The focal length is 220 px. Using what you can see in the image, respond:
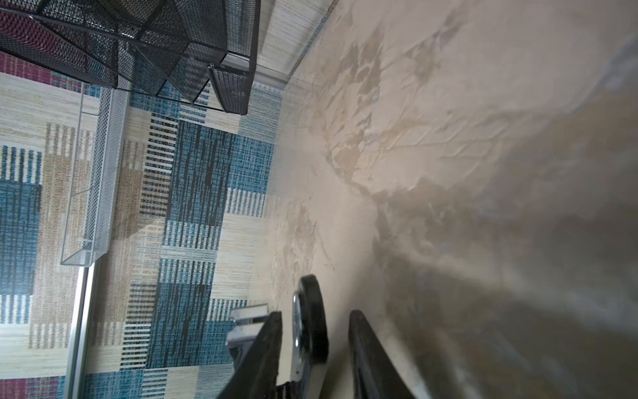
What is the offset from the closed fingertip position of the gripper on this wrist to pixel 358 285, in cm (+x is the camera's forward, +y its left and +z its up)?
(3.7, -2.6, 0.2)

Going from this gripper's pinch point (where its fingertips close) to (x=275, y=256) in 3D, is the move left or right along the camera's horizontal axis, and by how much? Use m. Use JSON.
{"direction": "left", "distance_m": 0.063}

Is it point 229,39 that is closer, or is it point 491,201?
point 491,201

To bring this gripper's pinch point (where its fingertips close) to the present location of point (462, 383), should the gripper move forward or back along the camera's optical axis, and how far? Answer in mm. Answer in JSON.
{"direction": "back", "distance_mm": 25}

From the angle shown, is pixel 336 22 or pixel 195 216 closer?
pixel 336 22

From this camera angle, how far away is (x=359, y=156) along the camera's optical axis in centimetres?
15.2

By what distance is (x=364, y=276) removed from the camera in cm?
12.7

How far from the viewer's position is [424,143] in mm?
100

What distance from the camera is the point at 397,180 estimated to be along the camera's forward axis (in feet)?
0.367

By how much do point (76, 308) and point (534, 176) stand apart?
2.799 feet

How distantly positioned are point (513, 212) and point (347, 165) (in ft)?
0.366

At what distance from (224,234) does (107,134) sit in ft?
1.141

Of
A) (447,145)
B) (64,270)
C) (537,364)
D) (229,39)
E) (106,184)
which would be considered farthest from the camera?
(64,270)

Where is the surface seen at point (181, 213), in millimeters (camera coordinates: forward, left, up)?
(616, 369, -43)

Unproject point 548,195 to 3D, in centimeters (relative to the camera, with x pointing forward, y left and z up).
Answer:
(5.7, -5.9, 0.0)

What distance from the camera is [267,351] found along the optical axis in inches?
2.78

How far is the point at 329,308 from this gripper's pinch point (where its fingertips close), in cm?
7.1

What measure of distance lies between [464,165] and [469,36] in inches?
1.89

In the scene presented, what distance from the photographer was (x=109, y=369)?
0.622m

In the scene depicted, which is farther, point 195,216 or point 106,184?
point 195,216

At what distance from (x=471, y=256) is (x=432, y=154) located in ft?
0.133

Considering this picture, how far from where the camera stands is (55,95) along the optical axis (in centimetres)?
50.0

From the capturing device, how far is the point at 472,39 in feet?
0.277

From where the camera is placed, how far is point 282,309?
10.82 inches

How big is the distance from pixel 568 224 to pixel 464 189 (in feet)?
0.092

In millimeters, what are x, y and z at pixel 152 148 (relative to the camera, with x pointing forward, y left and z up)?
(573, 417, 115)

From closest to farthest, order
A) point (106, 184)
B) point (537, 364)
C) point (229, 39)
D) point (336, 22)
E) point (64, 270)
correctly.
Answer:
point (537, 364), point (336, 22), point (229, 39), point (106, 184), point (64, 270)
